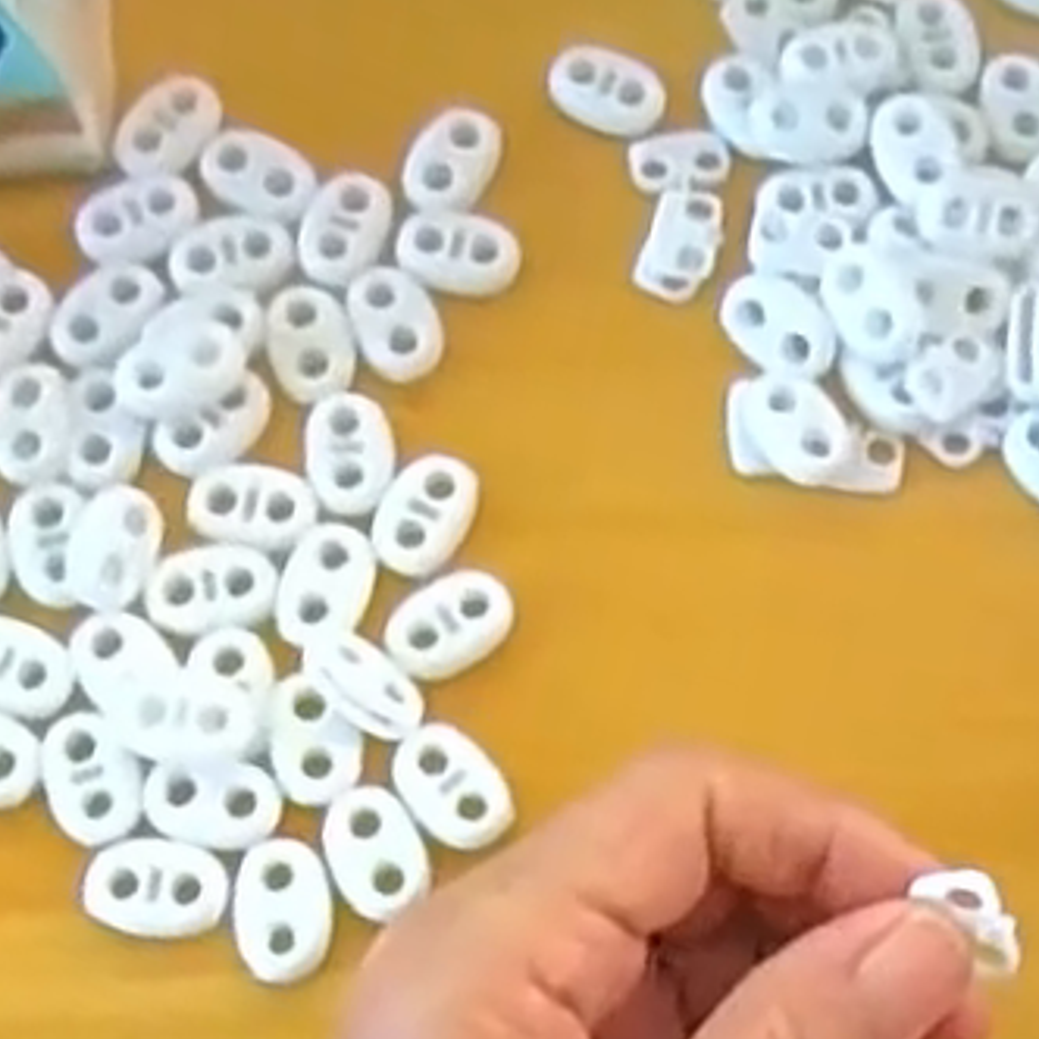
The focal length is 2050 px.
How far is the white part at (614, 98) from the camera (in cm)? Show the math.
Edge pixels: (547, 92), (667, 92)
True span ≈ 2.3 cm
Apparent span = 667 − 547 = 120 px
Depth = focal length × true span / apparent span = 2050 × 2.3 / 120 = 39.3 cm
